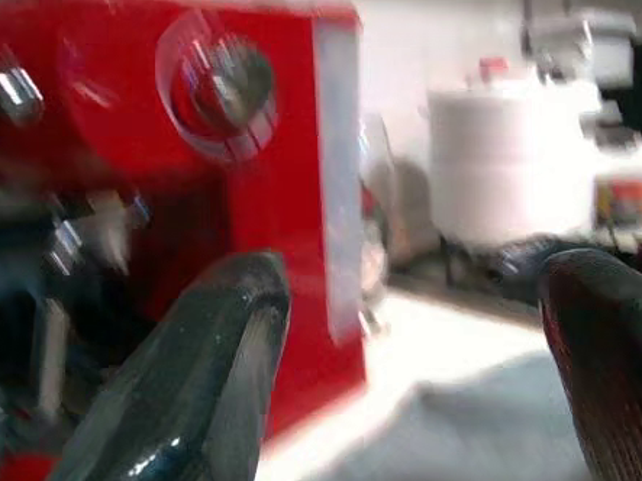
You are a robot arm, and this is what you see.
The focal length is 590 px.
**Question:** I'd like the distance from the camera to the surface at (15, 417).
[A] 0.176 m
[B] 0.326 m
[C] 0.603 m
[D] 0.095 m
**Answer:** [B]

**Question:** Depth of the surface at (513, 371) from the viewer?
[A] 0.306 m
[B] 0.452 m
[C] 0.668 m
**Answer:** [B]

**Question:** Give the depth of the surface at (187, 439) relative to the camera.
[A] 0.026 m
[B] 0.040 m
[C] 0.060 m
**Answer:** [C]

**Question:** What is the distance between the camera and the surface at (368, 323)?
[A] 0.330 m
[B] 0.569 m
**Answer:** [B]

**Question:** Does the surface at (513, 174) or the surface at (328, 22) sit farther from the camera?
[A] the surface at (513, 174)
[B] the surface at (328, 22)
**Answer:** [A]

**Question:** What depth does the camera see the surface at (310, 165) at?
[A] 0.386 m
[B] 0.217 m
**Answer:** [A]

